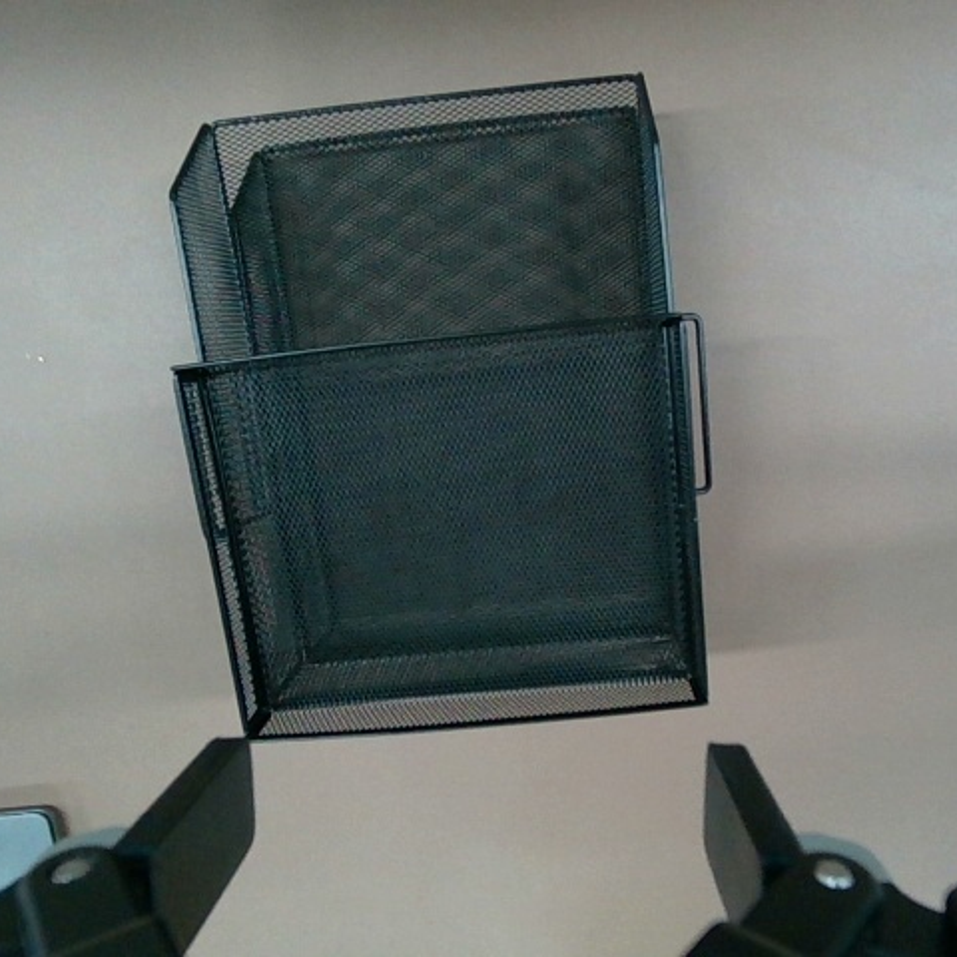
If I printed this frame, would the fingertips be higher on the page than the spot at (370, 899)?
yes
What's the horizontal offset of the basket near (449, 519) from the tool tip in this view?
4.6 cm to the left
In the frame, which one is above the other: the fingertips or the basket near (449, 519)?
the basket near (449, 519)
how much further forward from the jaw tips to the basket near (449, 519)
36.6 cm
